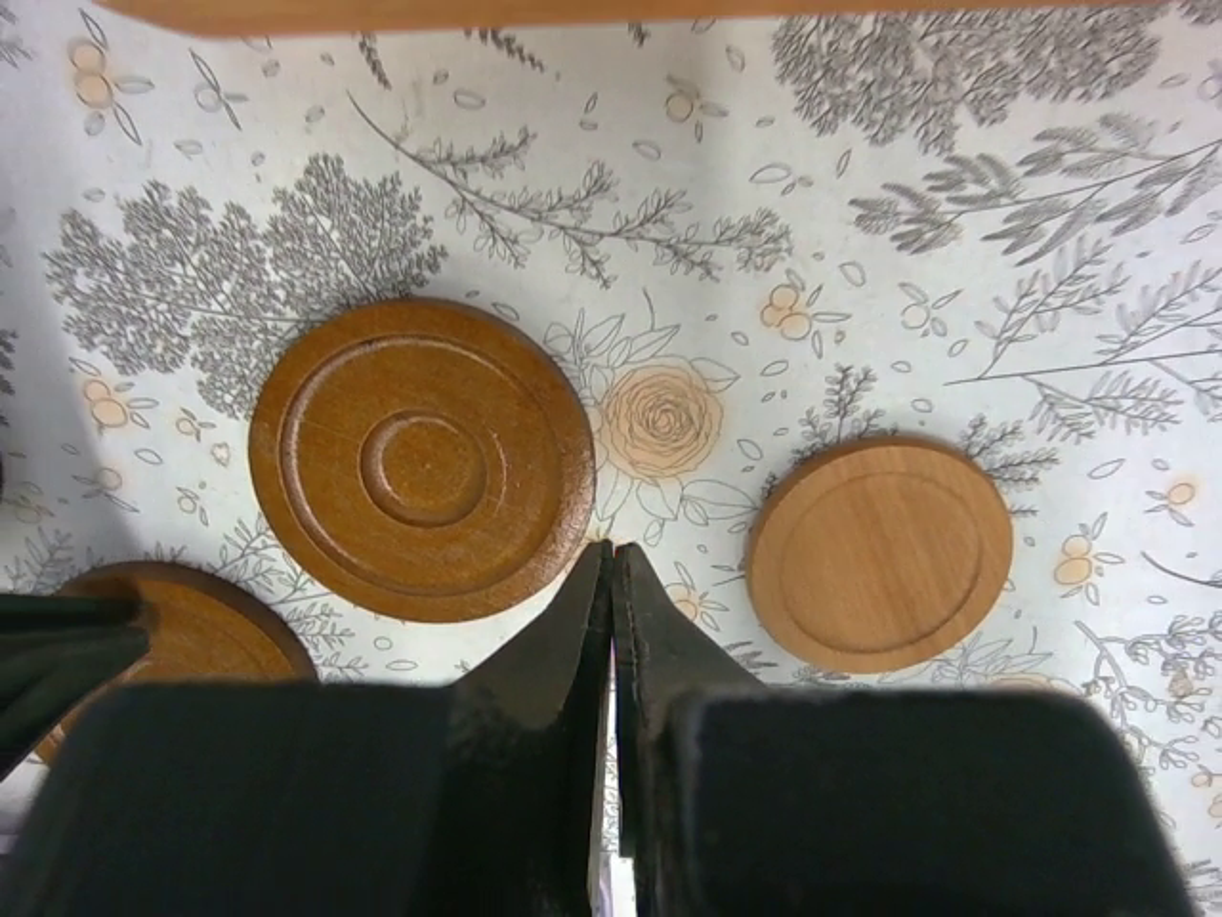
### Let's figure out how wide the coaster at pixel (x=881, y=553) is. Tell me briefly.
Somewhere near 8.9 centimeters.

